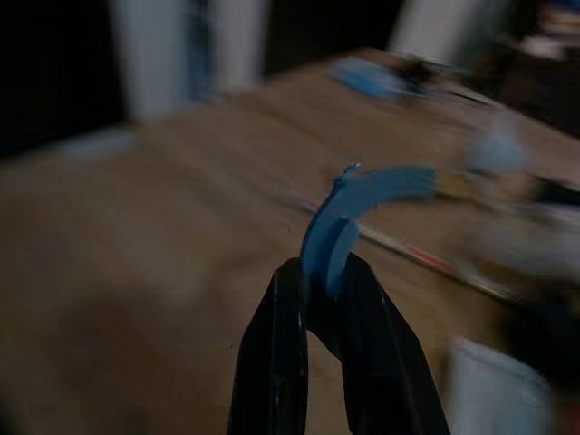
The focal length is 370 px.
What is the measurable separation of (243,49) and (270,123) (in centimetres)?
53.2

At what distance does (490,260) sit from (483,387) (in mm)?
108

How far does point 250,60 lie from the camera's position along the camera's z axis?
886mm

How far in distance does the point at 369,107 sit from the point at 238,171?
233 millimetres

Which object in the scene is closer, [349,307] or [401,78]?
[349,307]

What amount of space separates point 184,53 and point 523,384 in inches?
30.17

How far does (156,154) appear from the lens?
331 millimetres

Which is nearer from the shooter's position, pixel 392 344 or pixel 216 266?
pixel 392 344

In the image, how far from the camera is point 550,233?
0.297 m

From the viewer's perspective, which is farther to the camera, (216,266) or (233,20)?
(233,20)

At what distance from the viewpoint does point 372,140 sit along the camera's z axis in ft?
1.371

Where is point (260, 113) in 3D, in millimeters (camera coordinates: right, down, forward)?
(-33, -110, 414)

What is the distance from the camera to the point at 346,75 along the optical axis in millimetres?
524

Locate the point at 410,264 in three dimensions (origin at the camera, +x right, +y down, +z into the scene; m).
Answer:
(0.095, 0.041, 0.291)

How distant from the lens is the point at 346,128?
16.92 inches

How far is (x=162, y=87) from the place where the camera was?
75.5 centimetres

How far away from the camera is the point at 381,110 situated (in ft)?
1.582
